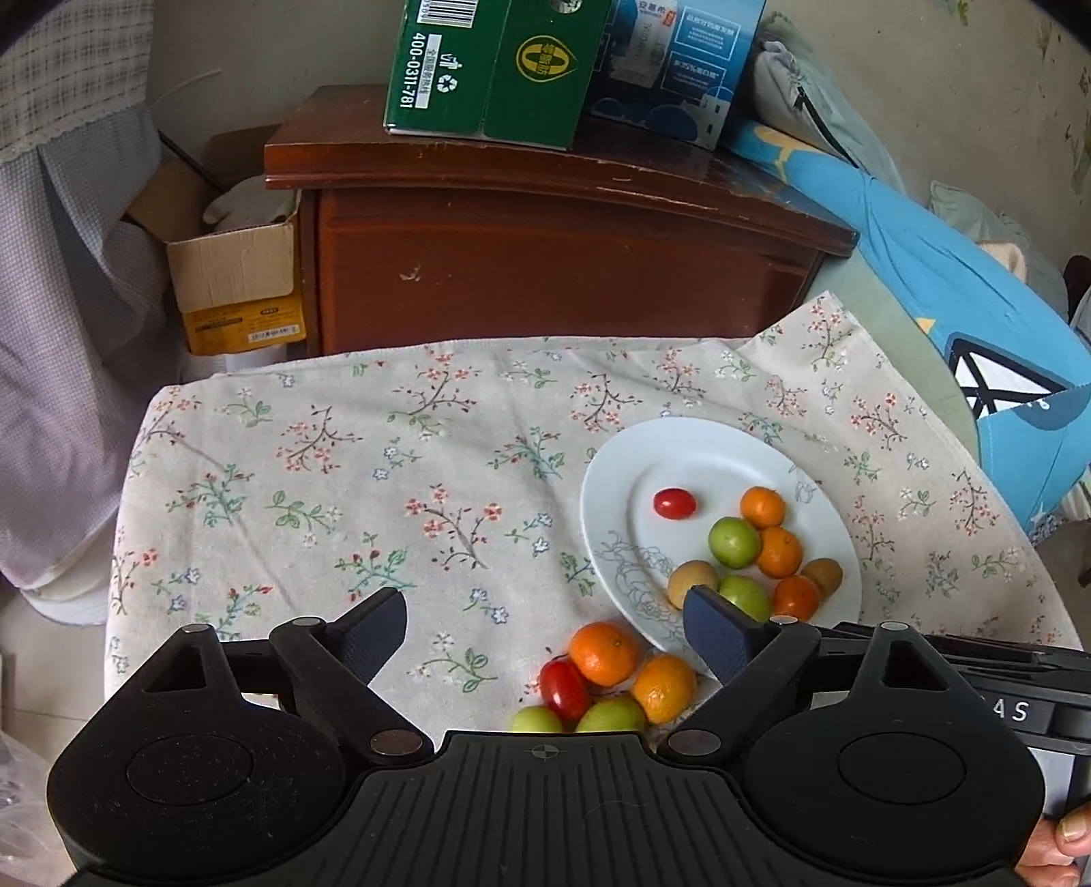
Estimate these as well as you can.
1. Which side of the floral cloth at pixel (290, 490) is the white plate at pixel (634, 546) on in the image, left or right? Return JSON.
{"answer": "right"}
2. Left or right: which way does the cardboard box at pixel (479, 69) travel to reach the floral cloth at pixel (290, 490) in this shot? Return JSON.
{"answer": "left"}
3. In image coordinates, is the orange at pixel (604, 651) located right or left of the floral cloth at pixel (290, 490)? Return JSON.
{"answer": "right"}
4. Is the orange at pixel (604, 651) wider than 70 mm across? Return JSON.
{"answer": false}
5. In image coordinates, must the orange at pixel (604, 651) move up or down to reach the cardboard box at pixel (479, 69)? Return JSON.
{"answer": "up"}
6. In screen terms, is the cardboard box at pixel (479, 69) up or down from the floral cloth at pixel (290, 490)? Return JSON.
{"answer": "up"}
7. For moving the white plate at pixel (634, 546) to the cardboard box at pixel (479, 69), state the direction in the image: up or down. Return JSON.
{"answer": "up"}
